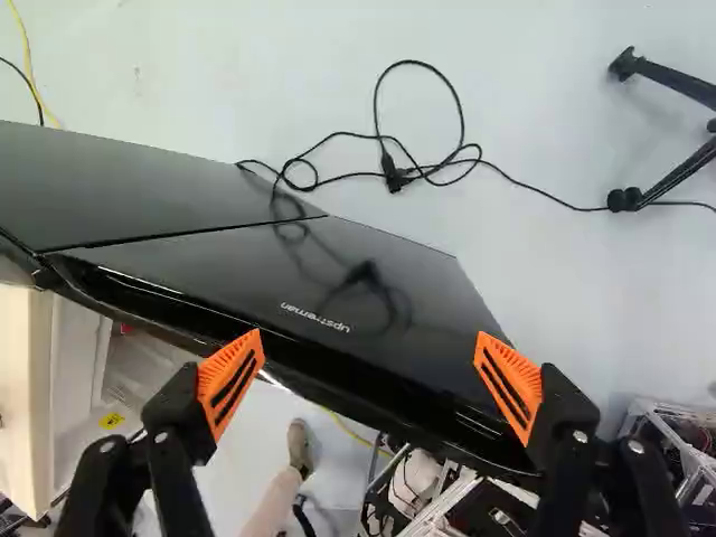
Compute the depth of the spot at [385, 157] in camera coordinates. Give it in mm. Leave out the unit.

885

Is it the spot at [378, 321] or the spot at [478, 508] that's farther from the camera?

spot at [478, 508]

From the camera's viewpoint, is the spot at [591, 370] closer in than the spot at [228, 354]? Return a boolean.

False

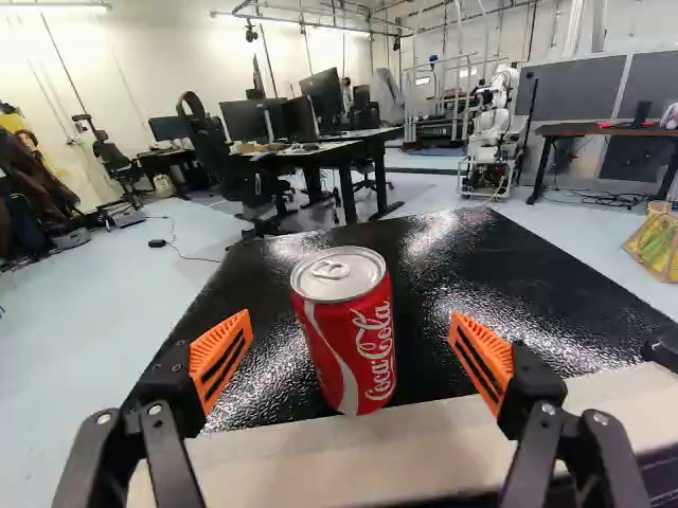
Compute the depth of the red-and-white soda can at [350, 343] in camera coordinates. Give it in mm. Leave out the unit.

139

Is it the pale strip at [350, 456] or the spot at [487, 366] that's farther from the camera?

pale strip at [350, 456]

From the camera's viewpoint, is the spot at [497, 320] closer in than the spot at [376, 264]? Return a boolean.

False

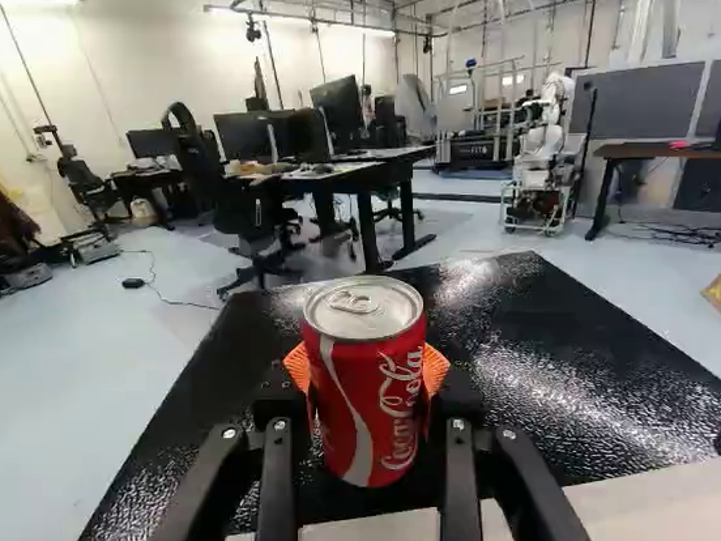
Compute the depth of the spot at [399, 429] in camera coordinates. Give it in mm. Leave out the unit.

148

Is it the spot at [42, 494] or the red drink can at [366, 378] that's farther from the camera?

spot at [42, 494]

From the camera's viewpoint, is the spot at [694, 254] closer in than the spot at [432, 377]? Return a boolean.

False

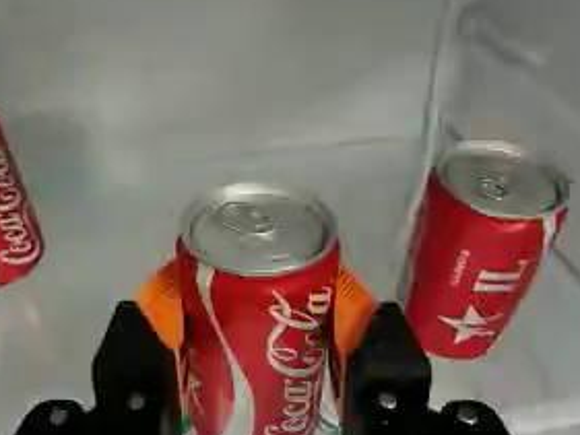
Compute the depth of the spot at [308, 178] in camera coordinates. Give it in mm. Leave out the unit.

432

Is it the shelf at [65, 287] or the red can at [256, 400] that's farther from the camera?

shelf

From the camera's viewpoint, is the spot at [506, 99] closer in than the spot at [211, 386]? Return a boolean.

False

